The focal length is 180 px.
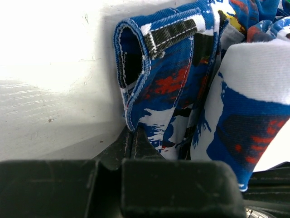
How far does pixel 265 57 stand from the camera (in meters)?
0.077

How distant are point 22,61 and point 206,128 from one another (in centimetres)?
11.1

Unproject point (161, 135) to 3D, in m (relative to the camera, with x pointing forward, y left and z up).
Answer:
(0.143, -0.016, -0.020)

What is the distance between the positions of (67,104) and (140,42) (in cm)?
5.1

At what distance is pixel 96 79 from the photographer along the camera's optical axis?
0.347 feet

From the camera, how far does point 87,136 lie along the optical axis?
120 millimetres

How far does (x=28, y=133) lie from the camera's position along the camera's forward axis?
86 mm

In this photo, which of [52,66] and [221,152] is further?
[221,152]

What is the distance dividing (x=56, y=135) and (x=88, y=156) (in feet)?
0.119

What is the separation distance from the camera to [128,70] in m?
0.106

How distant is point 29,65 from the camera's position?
2.91 inches

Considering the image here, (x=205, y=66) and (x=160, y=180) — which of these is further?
(x=205, y=66)

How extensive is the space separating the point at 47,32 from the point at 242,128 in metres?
0.100

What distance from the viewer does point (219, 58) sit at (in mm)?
150

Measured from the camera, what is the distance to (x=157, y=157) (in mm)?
82

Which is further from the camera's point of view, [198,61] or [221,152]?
[198,61]

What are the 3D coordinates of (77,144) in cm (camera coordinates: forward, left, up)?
(11.5, 4.2, -2.2)
